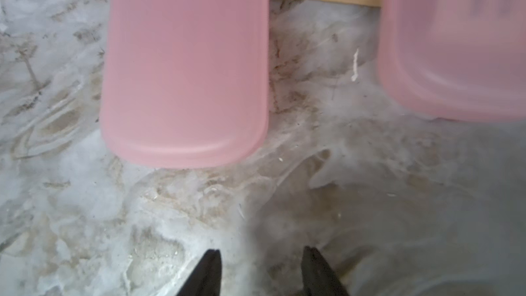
Question: In a straight line, how far is the translucent pink pencil case seen at (185,98) from the fingertips? No need to be exact.
Answer: About 7 cm.

